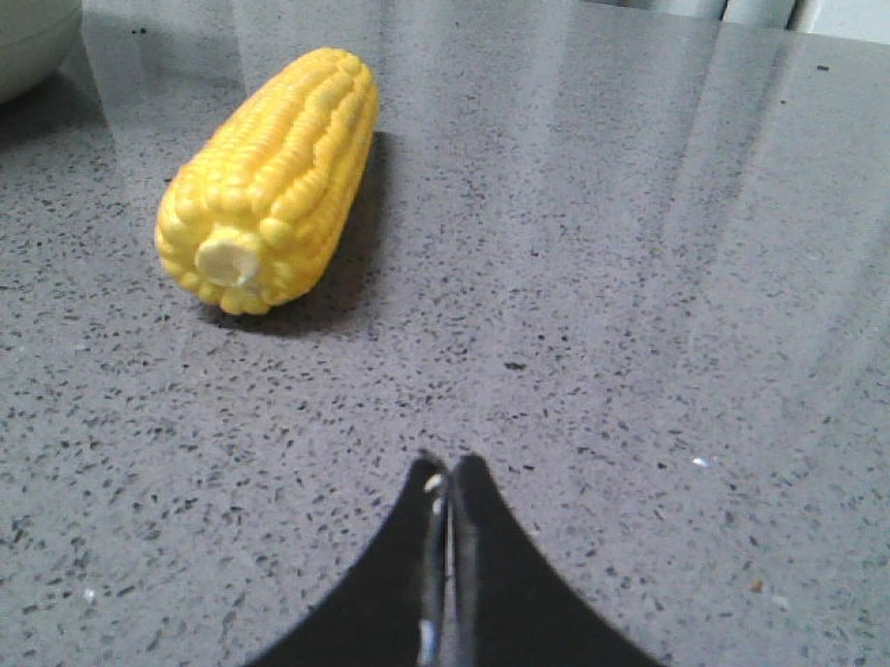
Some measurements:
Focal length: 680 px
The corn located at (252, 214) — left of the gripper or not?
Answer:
yes
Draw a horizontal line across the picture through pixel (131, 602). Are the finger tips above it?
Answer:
Yes.
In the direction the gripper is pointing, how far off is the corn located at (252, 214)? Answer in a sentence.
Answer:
The remaining forward travel before the fingers are even with the corn located at (252, 214) is 3.2 in.
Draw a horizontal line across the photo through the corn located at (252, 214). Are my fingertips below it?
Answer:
Yes.
